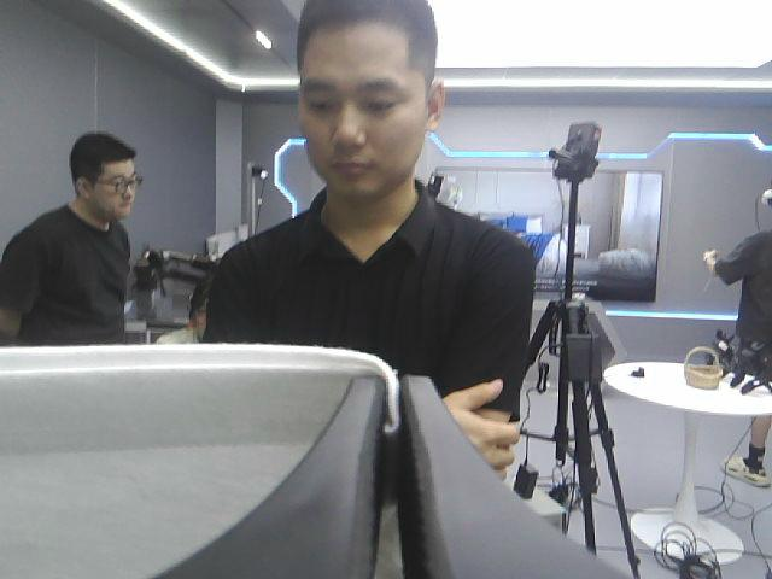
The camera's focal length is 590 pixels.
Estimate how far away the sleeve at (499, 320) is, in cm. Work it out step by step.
Physical size ≈ 16.3 cm
Edges: (482, 381), (522, 244)
Size in the image = √((522 - 482)² + (381 - 244)²) = 143 px
Depth = focal length · physical size / size in the image = 590 · 16.3 / 143 = 67.3 cm
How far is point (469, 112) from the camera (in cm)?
434.2
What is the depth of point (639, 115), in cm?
439.2
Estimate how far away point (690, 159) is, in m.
4.387
